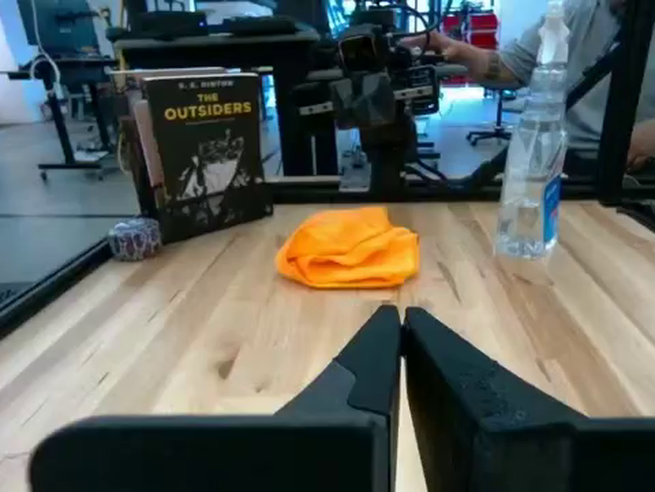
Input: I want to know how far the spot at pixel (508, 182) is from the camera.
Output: 46.2 cm
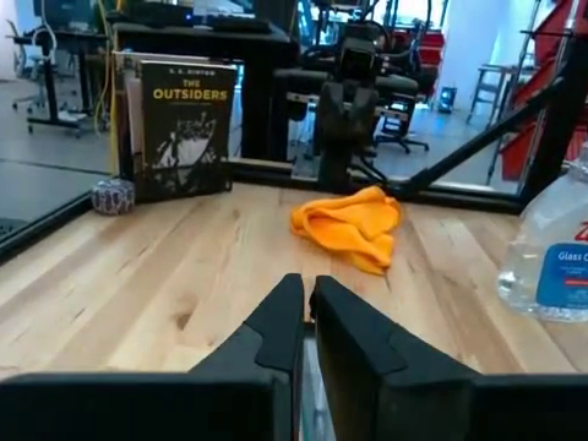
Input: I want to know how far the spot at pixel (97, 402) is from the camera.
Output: 3.3 cm
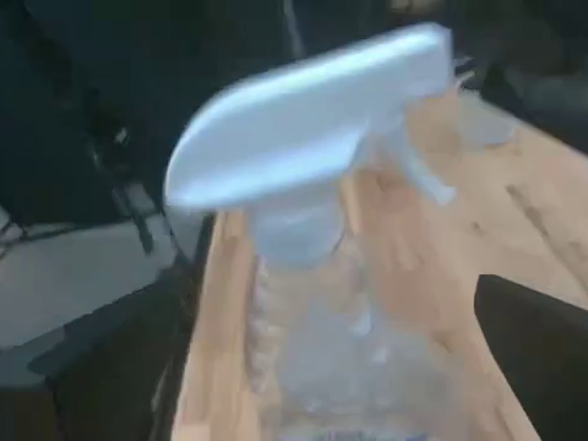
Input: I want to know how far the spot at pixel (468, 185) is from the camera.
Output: 49.8 cm
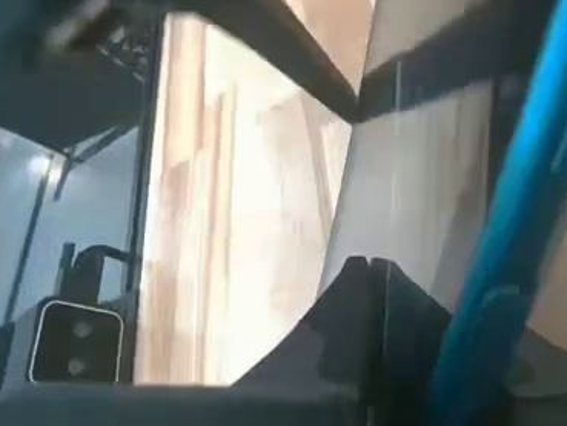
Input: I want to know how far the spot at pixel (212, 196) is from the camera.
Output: 24.2 cm
